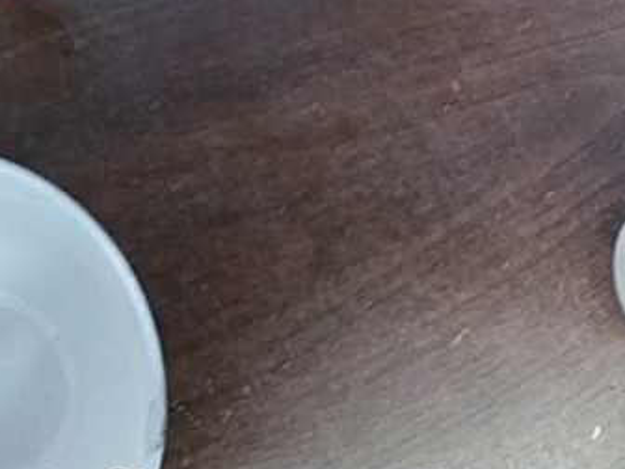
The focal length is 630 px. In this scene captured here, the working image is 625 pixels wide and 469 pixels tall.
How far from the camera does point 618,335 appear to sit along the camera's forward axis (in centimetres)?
22.5

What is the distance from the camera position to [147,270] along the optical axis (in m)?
0.198

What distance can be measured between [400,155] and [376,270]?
0.043 meters

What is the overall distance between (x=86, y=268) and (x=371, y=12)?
6.05 inches

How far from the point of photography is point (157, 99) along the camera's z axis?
0.690 ft

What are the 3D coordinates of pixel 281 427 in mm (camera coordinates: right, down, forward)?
(-9, 62, 195)

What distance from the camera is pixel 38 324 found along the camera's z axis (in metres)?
0.175

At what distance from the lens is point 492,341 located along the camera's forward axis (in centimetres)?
21.5

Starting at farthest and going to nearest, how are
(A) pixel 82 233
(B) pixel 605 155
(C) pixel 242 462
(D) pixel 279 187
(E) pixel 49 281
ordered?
1. (B) pixel 605 155
2. (D) pixel 279 187
3. (C) pixel 242 462
4. (E) pixel 49 281
5. (A) pixel 82 233

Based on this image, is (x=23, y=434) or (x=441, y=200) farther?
(x=441, y=200)

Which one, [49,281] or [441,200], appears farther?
[441,200]

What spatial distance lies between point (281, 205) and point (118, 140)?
60mm

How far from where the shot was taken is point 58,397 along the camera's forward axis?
172 mm

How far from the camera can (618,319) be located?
0.743 feet

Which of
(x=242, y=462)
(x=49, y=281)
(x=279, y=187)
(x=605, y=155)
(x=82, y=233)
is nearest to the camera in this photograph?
(x=82, y=233)

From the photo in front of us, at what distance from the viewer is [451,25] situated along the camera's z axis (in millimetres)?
240

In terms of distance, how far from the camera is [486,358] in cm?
21.3

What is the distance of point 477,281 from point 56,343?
5.60 inches

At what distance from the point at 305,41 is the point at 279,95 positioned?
0.082 feet

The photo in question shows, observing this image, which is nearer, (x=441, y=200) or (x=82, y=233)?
(x=82, y=233)

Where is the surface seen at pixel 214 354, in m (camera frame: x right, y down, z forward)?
(-0.031, 0.039, 0.196)

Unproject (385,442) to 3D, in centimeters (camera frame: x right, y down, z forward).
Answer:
(2.5, 6.9, 20.0)

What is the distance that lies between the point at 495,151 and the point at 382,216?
0.054m
